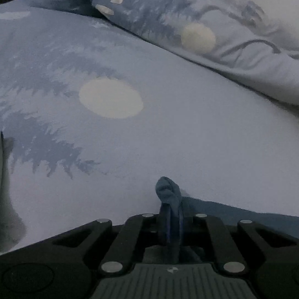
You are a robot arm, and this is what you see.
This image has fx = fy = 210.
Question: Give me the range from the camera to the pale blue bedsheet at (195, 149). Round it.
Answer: 9 inches.

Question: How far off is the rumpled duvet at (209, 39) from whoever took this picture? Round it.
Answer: 16 inches.

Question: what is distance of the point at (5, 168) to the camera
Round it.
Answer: 5 inches.

